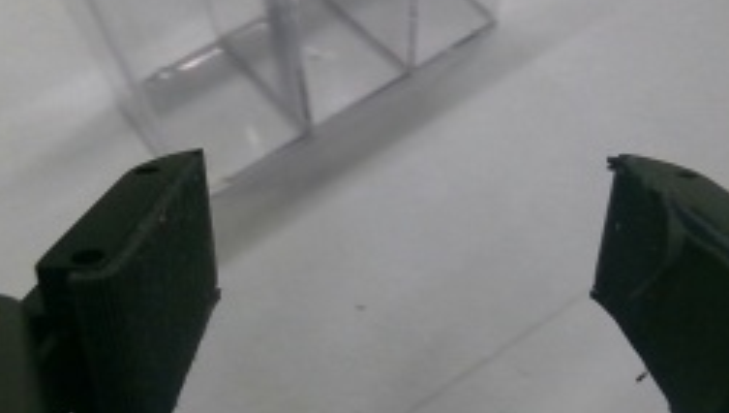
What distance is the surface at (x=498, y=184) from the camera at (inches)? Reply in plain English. The surface at (x=498, y=184) has a depth from the camera of 7.5 in.
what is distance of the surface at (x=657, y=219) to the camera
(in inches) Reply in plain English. The photo places the surface at (x=657, y=219) at a depth of 3.8 in.
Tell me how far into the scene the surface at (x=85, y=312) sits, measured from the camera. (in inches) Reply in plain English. Measured from the camera, the surface at (x=85, y=312) is 2.9 in away.
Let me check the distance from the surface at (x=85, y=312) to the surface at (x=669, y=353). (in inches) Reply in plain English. Going straight from the surface at (x=85, y=312) to the surface at (x=669, y=353) covers 3.2 in.
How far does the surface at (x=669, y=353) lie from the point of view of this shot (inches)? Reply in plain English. From where the picture was taken, the surface at (x=669, y=353) is about 3.6 in away.
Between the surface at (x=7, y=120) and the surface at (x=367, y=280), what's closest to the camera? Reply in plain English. Of the surface at (x=7, y=120) and the surface at (x=367, y=280), the one in front from the camera's view is the surface at (x=367, y=280).
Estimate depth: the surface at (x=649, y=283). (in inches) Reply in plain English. The photo places the surface at (x=649, y=283) at a depth of 3.8 in.
